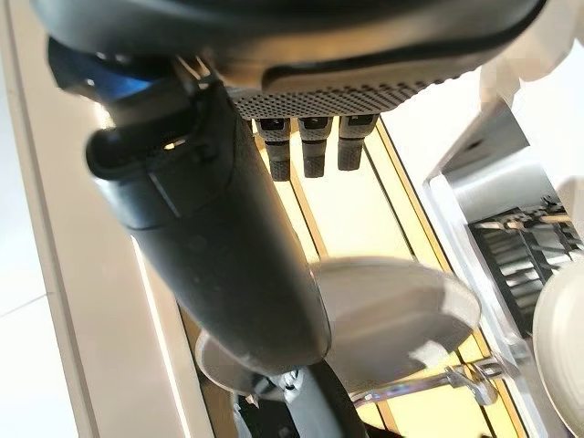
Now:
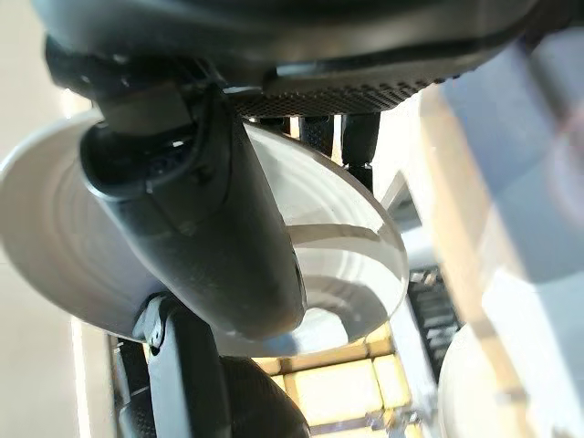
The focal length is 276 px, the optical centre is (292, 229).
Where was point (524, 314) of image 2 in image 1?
out of view
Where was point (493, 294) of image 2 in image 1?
out of view
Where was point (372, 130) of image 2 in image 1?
on the gripper
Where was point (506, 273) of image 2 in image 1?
out of view
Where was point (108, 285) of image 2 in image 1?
hidden
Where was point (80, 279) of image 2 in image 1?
hidden
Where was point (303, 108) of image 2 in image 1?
on the gripper
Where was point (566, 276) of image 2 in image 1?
out of view
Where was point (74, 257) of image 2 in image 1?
hidden
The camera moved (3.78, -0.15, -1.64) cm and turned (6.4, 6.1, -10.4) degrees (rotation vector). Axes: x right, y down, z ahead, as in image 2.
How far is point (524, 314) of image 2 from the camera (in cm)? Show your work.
Match in image 1: out of view, so can't triangulate
Depth ≈ 12.5 cm
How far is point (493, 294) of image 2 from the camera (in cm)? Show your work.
Match in image 1: out of view, so can't triangulate
Depth ≈ 14.6 cm
